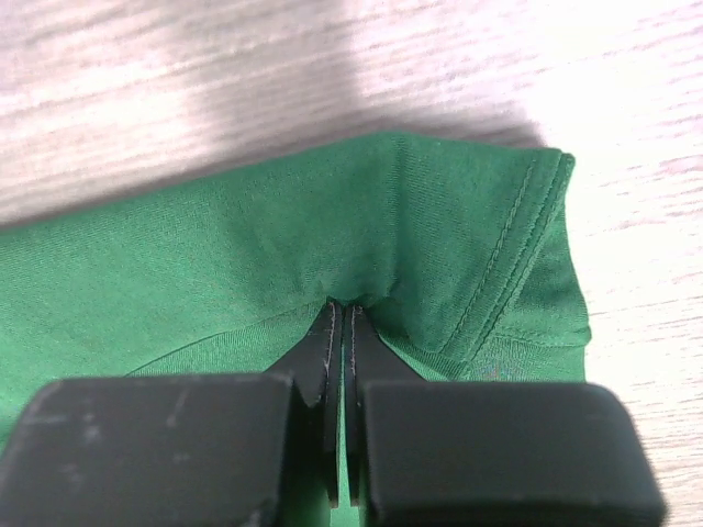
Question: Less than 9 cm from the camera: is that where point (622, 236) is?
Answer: no

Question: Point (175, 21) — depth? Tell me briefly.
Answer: Approximately 11.4 cm.

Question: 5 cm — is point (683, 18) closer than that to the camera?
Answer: no

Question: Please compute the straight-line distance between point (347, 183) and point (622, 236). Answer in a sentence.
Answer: My estimate is 9.0 cm.

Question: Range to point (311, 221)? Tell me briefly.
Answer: 13.4 cm, roughly.

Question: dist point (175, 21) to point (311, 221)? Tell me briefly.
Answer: Straight line: 6.5 cm.

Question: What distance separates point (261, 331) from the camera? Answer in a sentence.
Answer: I'd say 15.5 cm.

